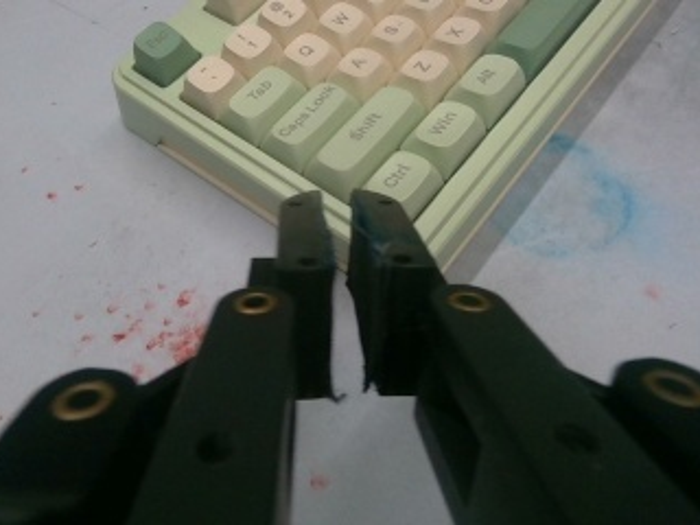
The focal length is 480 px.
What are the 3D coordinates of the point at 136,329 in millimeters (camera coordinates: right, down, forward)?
(-72, 22, 154)

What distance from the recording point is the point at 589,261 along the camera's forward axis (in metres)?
0.150

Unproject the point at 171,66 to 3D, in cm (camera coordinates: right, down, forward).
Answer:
(-6.4, -7.0, 16.4)

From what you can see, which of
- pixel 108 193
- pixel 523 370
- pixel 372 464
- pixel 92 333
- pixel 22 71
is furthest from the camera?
pixel 22 71

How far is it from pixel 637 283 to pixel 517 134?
0.056m

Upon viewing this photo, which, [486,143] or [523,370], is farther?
[486,143]

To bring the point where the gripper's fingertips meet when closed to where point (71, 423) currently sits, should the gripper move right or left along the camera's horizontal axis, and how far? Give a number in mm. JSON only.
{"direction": "left", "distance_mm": 30}

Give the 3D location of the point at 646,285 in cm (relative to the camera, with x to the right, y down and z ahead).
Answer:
(8.6, 0.7, 14.5)

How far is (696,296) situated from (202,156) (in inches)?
6.29

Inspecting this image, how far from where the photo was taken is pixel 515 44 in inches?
6.14

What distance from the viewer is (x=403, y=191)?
134mm

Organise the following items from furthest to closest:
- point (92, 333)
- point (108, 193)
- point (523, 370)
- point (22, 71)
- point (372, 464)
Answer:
point (22, 71) > point (108, 193) > point (92, 333) > point (372, 464) > point (523, 370)

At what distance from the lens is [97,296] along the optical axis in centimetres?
16.1

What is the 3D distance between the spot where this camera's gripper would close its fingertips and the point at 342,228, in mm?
32

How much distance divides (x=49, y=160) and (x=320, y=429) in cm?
16.5

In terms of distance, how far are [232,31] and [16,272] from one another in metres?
0.123

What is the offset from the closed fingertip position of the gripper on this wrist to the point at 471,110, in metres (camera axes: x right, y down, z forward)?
(0.040, -0.041, 0.038)

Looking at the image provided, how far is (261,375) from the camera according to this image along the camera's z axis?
6.2 centimetres

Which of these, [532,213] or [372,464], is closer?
[372,464]

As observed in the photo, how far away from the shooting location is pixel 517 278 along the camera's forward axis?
150mm

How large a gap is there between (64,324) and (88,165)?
0.073 meters

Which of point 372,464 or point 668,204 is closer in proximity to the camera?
point 372,464

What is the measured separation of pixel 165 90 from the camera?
6.52 inches

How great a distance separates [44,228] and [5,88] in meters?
0.100

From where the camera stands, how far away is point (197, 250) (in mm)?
166

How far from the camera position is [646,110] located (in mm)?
174

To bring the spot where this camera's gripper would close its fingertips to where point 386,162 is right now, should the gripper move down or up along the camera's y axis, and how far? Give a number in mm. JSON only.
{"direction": "up", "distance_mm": 25}
